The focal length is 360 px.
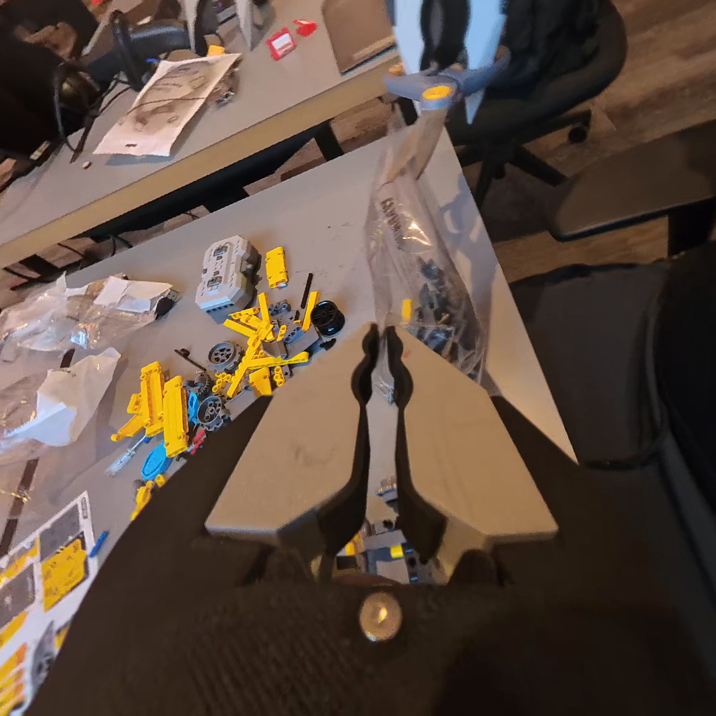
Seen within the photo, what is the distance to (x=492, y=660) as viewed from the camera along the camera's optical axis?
0.145 feet

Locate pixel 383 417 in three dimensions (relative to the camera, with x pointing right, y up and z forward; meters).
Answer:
(0.024, -0.054, 0.320)

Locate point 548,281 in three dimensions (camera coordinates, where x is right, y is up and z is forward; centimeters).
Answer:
(24.3, 9.6, 44.4)

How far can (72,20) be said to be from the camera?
310.3 cm

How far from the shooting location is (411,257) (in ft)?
0.505

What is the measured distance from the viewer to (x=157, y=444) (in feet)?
1.350

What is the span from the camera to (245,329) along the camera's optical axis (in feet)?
1.400

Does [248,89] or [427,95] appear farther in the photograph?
[248,89]

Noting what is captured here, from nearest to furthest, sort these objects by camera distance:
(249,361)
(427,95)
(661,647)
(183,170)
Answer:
1. (661,647)
2. (427,95)
3. (249,361)
4. (183,170)

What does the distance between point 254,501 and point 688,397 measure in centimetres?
34.8

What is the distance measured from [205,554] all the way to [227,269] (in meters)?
0.423

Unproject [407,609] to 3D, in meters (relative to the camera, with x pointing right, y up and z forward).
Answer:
(0.007, -0.035, 0.050)

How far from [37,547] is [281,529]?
50.2 cm

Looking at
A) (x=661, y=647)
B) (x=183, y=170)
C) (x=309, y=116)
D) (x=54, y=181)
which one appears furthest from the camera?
(x=54, y=181)

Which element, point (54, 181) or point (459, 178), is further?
point (54, 181)

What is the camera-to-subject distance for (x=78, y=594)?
363mm

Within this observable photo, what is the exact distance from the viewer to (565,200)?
1.282 feet

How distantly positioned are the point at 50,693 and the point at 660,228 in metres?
1.353

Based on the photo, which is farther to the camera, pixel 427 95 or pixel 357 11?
pixel 357 11

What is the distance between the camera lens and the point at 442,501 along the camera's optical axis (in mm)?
68

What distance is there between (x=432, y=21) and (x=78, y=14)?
4.379 metres

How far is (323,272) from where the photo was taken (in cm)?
43.1

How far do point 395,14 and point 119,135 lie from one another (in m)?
0.491
